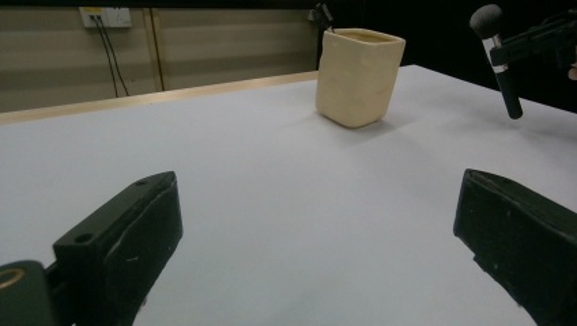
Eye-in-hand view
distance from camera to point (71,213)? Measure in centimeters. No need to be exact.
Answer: approximately 23cm
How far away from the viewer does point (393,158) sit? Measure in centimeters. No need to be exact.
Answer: approximately 33cm
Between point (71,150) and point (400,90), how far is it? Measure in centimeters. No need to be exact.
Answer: approximately 50cm
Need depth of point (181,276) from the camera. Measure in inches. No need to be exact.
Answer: approximately 7in
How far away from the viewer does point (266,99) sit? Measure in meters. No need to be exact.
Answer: approximately 0.45m
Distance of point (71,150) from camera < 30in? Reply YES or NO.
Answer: YES
